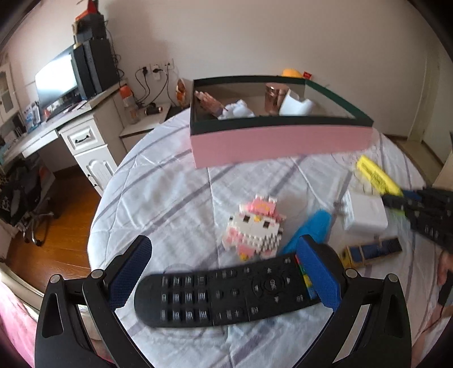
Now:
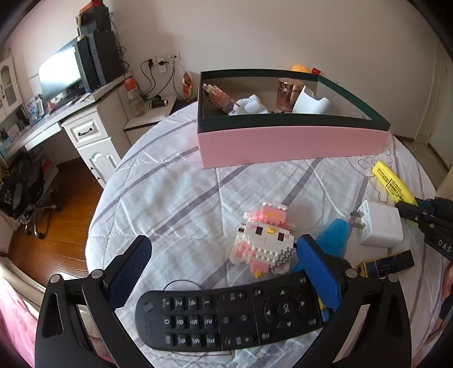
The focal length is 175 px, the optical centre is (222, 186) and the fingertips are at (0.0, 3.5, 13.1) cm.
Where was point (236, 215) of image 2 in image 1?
[226, 207]
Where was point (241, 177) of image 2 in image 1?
[230, 175]
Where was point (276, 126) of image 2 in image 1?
[262, 128]
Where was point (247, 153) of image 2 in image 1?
[236, 153]
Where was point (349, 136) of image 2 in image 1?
[332, 134]
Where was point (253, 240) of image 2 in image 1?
[239, 226]
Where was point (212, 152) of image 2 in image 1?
[204, 153]
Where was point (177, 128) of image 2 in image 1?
[172, 133]
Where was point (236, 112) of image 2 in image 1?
[225, 116]
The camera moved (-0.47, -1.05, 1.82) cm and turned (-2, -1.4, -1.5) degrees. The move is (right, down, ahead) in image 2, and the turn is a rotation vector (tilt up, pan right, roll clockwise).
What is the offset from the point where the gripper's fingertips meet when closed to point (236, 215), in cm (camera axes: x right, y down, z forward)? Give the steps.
Match in image 1: (226, 207)
Lens distortion: small
Without the rotation = (226, 207) rotated by (2, 1.4, 1.5) degrees = (230, 201)
Disparity in y = 201 - 215 = -14 px
Pixels from centre = 201 - 186 = 15 px
Depth = (focal length * move down - pixels from centre * move ahead) / disparity = (175 * (-1.05) - 15 * 1.82) / (-14) = (-183.75 - 27.3) / (-14) = -211.05 / (-14) = 15.1 cm
Right of the camera = (x - centre x) * depth / focal length = (236 - 222) * 15.1 / 175 = 1.2 cm
Down from the camera = (y - centre y) * depth / focal length = (215 - 186) * 15.1 / 175 = 2.5 cm
From the fingertips = (right, down, depth) - fingertips = (1.2, 2.5, 15.1) - (0.0, 3.5, 13.1) = (1.2, -1.0, 2.0) cm
Between the fingers? no
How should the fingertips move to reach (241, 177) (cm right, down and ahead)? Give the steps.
Match in image 1: (230, 175)
Lens distortion: small
Without the rotation = (230, 175) rotated by (2, 1.4, 1.5) degrees = (235, 169)
Disparity in y = 169 - 177 = -8 px, too small to triangulate
Estimated depth ~ 17.4 cm
Right of the camera = (x - centre x) * depth / focal length = (241 - 222) * 17.4 / 175 = 1.9 cm
Down from the camera = (y - centre y) * depth / focal length = (177 - 186) * 17.4 / 175 = -0.9 cm
From the fingertips = (right, down, depth) - fingertips = (1.9, -0.9, 17.4) - (0.0, 3.5, 13.1) = (1.9, -4.4, 4.3) cm
Between the fingers? no
